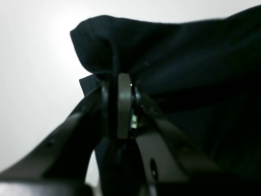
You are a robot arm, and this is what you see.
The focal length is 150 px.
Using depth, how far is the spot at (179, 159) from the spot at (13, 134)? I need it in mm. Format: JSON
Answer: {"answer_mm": 228}
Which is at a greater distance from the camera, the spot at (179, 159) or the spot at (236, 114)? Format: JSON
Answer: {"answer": "spot at (236, 114)"}
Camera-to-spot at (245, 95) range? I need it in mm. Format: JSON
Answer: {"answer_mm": 176}
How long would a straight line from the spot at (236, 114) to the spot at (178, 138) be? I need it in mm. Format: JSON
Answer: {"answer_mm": 147}
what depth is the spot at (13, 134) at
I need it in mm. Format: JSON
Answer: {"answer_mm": 193}
